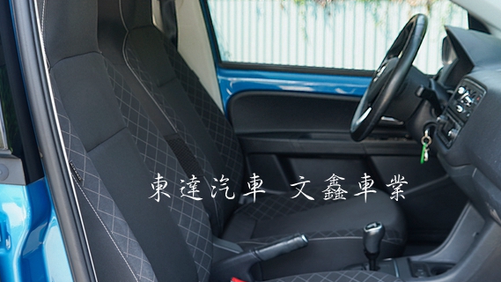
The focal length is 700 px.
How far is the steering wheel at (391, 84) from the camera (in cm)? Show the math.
Opposite edges: (424, 14), (354, 140)
Real size ≈ 38.1 cm
Size in the image = √((424 - 354)² + (140 - 14)²) = 144 px
Distance = focal length · real size / size in the image = 700 · 38.1 / 144 = 185.2 cm
